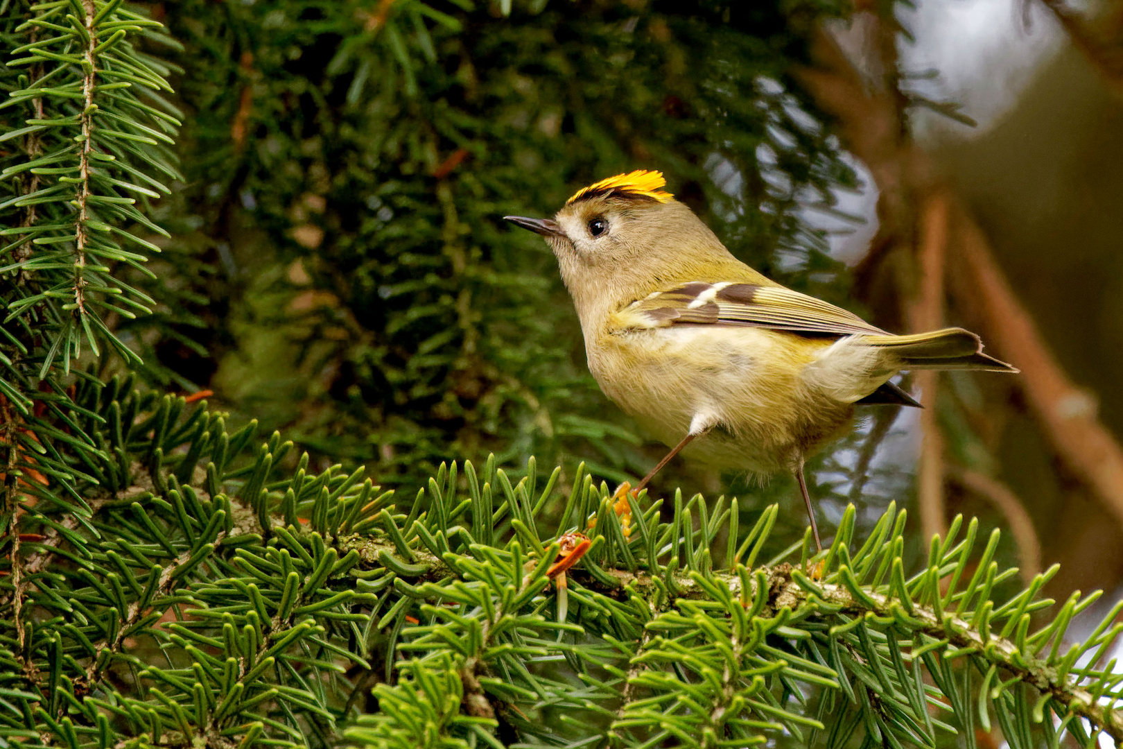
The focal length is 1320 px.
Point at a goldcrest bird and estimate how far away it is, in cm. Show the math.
Pixel: (720, 337)
Edge pixels: (509, 220), (918, 404)
Size in pixels = sqrt((918 - 509)^2 + (404 - 220)^2) = 448 px
Physical size: about 7.6 cm
Distance from the camera = focal length * physical size / size in pixels = 1320 * 7.6 / 448 = 22.4 cm
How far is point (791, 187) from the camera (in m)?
0.251
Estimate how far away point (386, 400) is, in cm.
22.2
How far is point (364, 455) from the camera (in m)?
0.213
